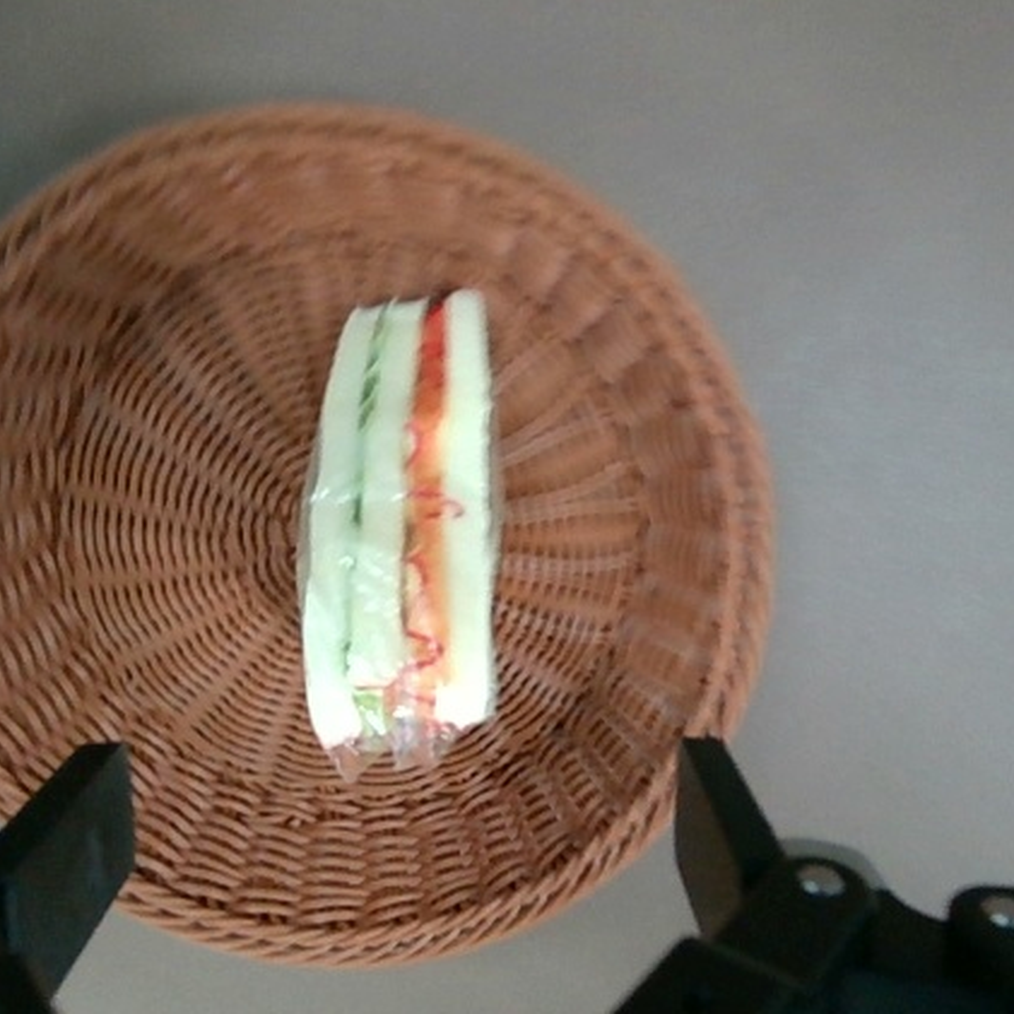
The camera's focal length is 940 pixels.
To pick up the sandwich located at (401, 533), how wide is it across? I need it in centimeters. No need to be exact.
Something like 6 centimetres.
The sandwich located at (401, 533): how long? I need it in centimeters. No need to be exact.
Estimated 15 centimetres.
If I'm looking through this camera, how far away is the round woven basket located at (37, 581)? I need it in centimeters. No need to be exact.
Somewhere near 34 centimetres.
